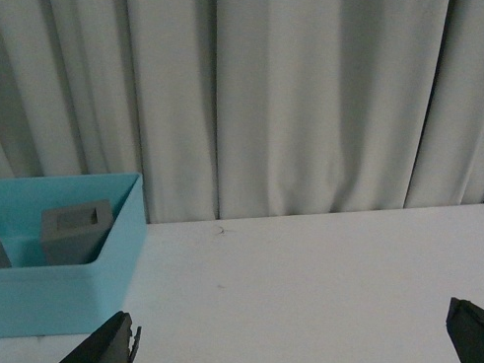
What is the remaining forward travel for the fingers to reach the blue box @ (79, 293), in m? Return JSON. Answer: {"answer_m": 0.252}
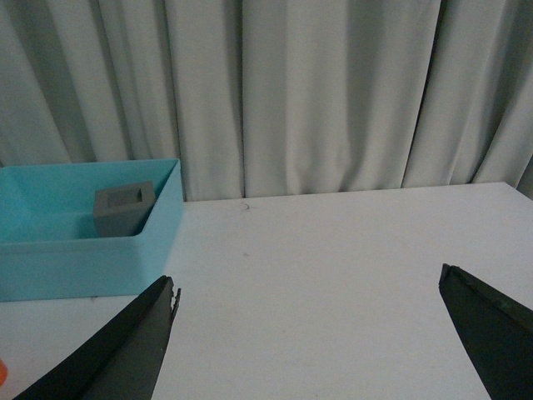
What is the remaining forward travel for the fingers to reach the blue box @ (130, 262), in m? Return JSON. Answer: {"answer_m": 0.251}
